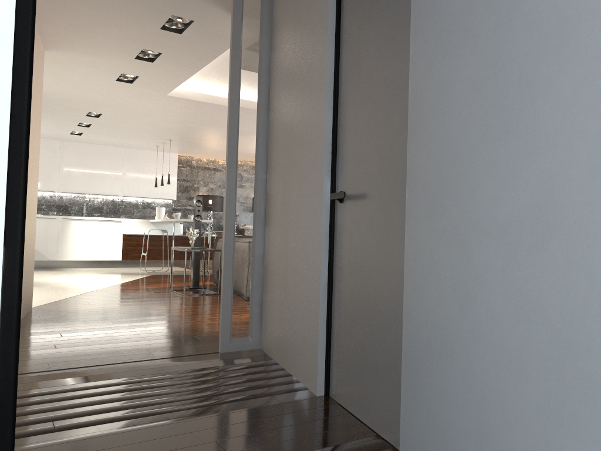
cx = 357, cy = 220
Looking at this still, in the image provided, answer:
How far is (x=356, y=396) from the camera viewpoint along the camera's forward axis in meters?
2.23

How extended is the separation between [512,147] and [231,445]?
150cm

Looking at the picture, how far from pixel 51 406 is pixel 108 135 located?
27.4ft

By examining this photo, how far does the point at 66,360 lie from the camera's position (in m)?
3.03

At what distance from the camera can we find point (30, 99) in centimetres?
91

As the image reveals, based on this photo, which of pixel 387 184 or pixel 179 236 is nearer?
pixel 387 184

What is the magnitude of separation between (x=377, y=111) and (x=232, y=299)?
72.0 inches

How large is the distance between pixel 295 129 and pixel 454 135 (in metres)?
1.86

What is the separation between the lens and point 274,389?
2600mm

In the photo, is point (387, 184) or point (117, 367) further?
point (117, 367)

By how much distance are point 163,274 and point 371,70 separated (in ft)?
26.1

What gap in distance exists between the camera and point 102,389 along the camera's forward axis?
98.7 inches

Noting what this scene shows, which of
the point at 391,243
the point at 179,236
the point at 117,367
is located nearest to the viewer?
the point at 391,243

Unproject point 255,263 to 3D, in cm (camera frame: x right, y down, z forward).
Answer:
(-69, 29, 348)

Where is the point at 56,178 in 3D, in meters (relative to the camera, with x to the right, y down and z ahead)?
(-5.91, -0.82, 10.15)

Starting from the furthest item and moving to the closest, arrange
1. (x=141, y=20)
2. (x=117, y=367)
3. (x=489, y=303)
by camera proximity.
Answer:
1. (x=141, y=20)
2. (x=117, y=367)
3. (x=489, y=303)

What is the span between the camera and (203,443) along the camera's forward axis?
1.90m

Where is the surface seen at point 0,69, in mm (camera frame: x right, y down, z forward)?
(-597, -252, 864)

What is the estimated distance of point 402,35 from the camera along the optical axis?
6.52ft

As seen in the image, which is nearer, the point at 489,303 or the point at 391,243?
the point at 489,303

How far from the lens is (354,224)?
2.32 m

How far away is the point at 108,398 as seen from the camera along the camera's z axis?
2.38 metres

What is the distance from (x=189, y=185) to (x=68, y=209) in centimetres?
253
